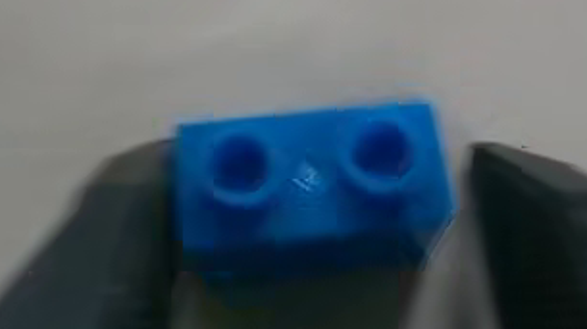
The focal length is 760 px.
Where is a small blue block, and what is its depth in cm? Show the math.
Position in the image: (306, 193)
Edge pixels: (178, 207), (448, 179)
Size in the image = sqrt((448 - 178)**2 + (207 - 179)**2) = 271 px
Real size ~ 3.2 cm
Depth = focal length * real size / size in the image = 760 * 3.2 / 271 = 9.0 cm
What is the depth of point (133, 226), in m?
0.078
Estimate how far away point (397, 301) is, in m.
0.097
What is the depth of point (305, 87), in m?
0.106
